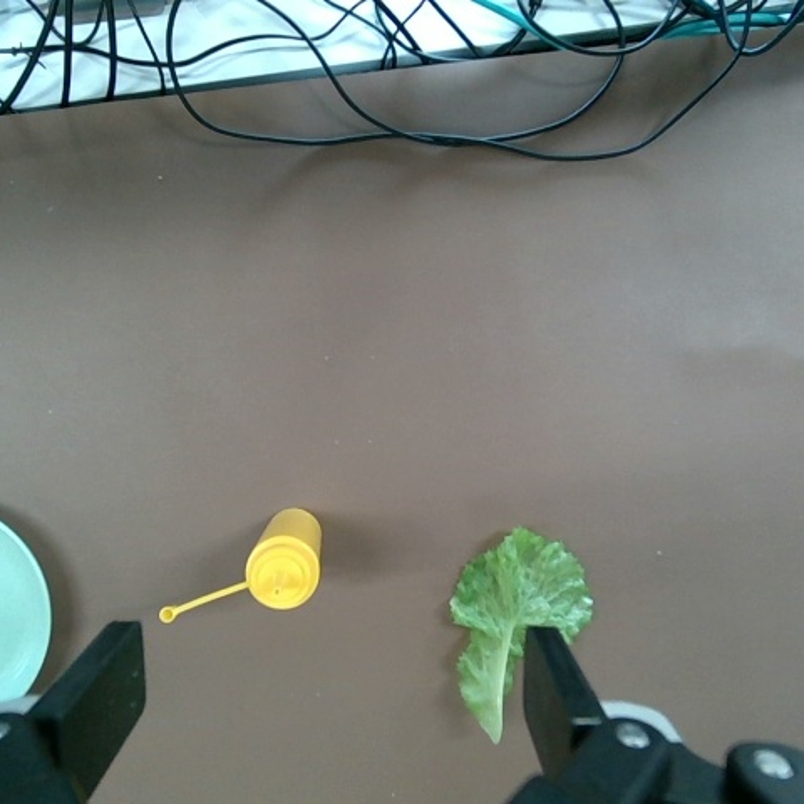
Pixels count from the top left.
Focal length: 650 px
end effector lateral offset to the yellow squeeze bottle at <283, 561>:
5.0 cm left
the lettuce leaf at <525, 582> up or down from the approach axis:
down
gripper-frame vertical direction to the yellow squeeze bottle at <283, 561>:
down
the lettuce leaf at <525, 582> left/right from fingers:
13.7 cm right
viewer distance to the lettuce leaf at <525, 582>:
55.8 cm
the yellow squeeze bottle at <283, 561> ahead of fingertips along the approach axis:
24.2 cm
